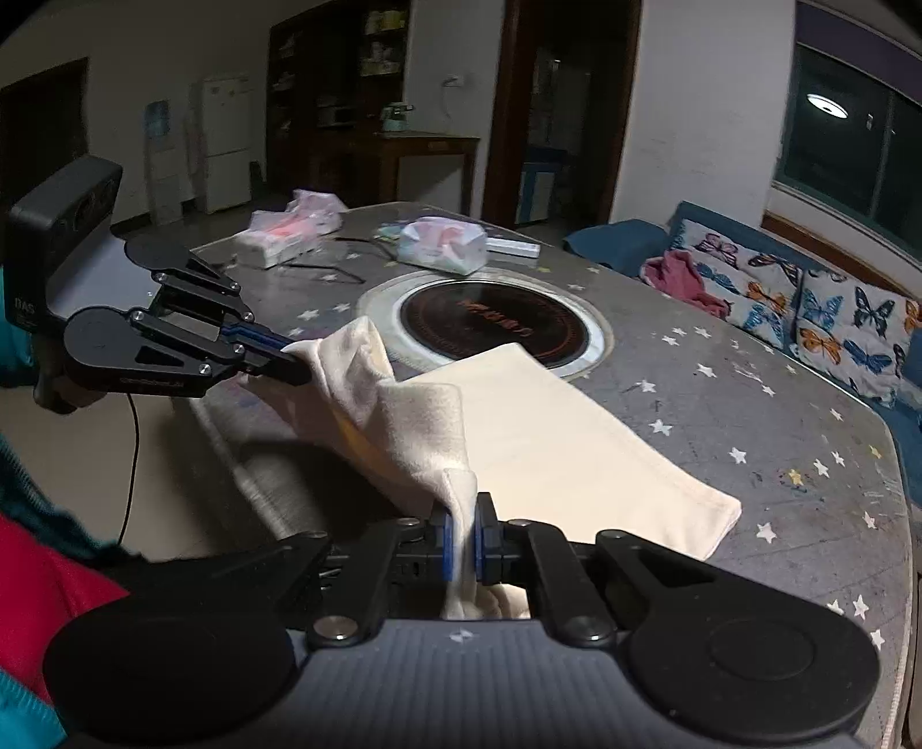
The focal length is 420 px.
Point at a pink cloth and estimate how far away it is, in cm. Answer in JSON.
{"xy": [670, 274], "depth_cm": 144.5}
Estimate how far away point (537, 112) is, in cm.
316.2
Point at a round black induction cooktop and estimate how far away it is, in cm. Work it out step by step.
Location: (456, 318)
Endpoints: (400, 314), (587, 330)
Size in the image = √((587 − 400)² + (330 − 314)²) = 188 px
Actual size ≈ 24.1 cm
Depth = focal length × actual size / size in the image = 420 × 24.1 / 188 = 53.8 cm
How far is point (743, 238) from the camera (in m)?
1.506
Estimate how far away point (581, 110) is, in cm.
323.6
